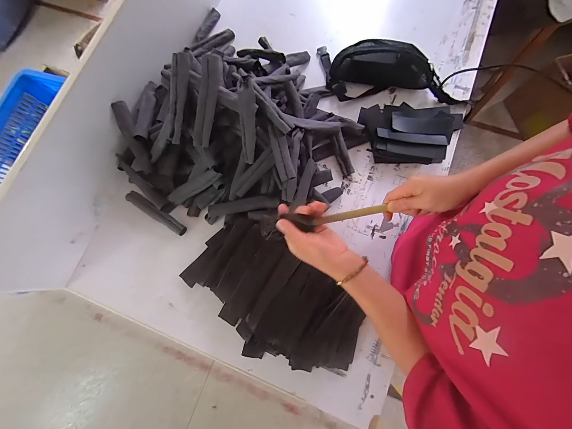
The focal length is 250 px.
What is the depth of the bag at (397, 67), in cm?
74.2
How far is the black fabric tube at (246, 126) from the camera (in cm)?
57.6
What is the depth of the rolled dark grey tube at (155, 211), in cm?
70.0
